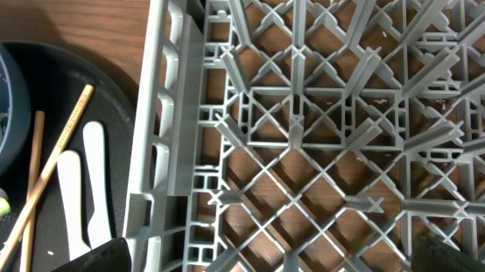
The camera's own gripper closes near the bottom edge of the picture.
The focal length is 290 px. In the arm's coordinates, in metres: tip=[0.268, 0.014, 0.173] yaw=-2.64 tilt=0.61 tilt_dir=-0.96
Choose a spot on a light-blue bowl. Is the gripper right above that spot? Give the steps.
Light-blue bowl: pixel (10, 91)
Spot straight below the gripper: (283, 225)
Error right in the image ≈ -0.249 m
Error up in the image ≈ 0.118 m
Image right, in the arm's axes = (cos(yaw), sin(yaw)) = (cos(-2.64), sin(-2.64)) = (-0.877, -0.481)
Image up, in the arm's axes = (-sin(yaw), cos(yaw)) = (0.481, -0.877)
Move = error right × image right + error up × image up = -0.249 × (-0.877, -0.481) + 0.118 × (0.481, -0.877) = (0.275, 0.016) m
Goal = tip + move = (0.268, 0.014) + (0.275, 0.016) = (0.543, 0.030) m
Length of the move = √(0.275² + 0.016²) = 0.275 m
Lined up (within 0.02 m)? 0.275 ≥ 0.02, so no
